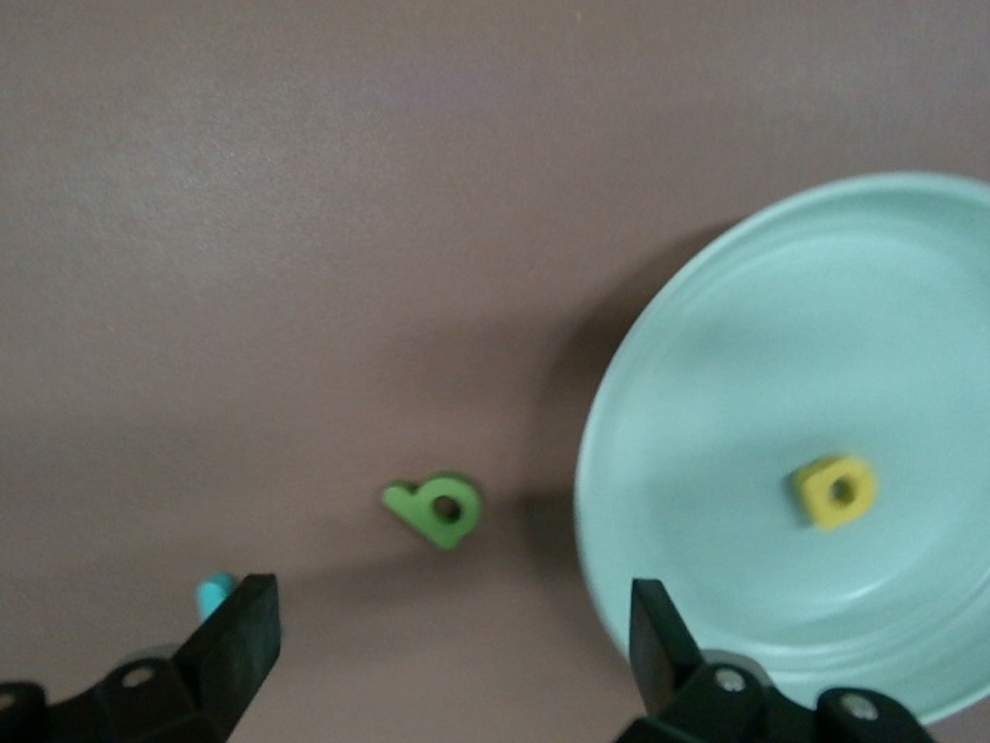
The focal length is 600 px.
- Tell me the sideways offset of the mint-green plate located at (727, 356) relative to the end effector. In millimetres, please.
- Close to 92 millimeters right.
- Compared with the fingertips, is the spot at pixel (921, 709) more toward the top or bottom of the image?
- The spot at pixel (921, 709) is nearer the bottom of the image than the fingertips.
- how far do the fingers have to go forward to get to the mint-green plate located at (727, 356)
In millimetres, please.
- Around 53 millimeters to go.
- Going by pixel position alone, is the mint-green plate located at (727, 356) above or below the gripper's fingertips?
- The mint-green plate located at (727, 356) appears above the gripper's fingertips in the image.
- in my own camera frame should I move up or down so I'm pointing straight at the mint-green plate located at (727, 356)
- Up, in the image.
